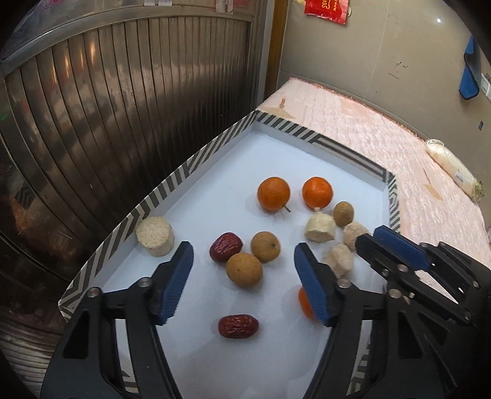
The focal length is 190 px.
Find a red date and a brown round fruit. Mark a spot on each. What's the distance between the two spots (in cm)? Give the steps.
Red date: pixel (226, 247), depth ≈ 14.2 cm
Brown round fruit: pixel (245, 270), depth ≈ 12.7 cm
Difference in the image plane ≈ 1.9 cm
Depth difference = 14.2 - 12.7 = 1.5 cm
Straight-line distance = sqrt(difference in the image plane^2 + depth difference^2) = sqrt(1.9^2 + 1.5^2) = 2.4 cm
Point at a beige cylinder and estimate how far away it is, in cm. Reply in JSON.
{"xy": [155, 236], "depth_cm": 13.9}
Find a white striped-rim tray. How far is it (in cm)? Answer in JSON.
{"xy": [196, 163], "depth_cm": 18.6}
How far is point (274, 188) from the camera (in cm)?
16.7
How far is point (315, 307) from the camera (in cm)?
7.5
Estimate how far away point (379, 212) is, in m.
0.198
